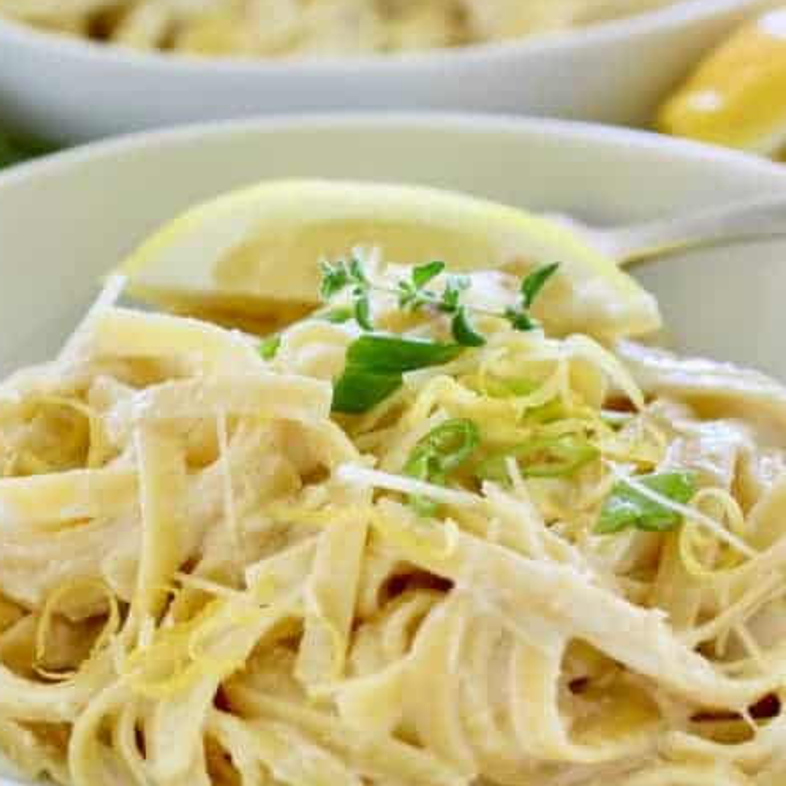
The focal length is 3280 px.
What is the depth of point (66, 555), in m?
0.452
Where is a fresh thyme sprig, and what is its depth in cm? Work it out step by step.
Pixel: (406, 351)
Opposite edges: (349, 344), (557, 269)
Size in pixels = √((557 − 349)² + (344 − 269)²) = 221 px
Physical size ≈ 3.0 cm
Distance from the camera = focal length × physical size / size in pixels = 3280 × 3.0 / 221 = 44.5 cm
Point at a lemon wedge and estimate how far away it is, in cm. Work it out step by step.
Pixel: (397, 223)
Opposite edges: (141, 244), (653, 303)
Size in pixels = √((653 − 141)² + (303 − 244)²) = 515 px
Physical size ≈ 7.6 cm
Distance from the camera = focal length × physical size / size in pixels = 3280 × 7.6 / 515 = 48.4 cm
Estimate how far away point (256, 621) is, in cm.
43.3
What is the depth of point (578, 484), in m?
0.447
